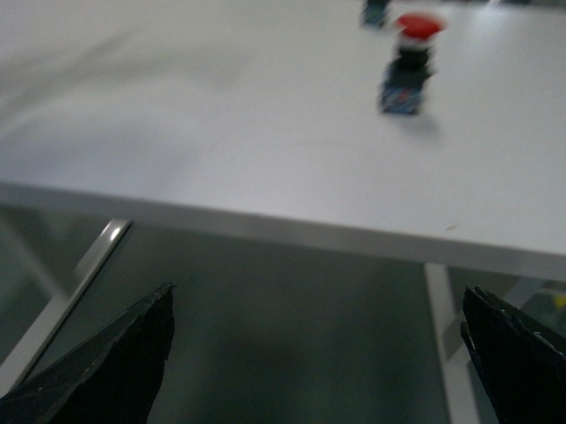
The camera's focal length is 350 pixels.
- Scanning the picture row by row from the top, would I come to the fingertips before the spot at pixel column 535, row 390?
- Yes.
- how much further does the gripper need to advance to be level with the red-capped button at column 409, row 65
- Looks like 25.3cm.
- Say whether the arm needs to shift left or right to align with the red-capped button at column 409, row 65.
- Right, I think.
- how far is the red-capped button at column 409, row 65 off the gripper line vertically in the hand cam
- Nudge it 3.1cm up.
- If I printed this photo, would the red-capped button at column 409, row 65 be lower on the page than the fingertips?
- No.
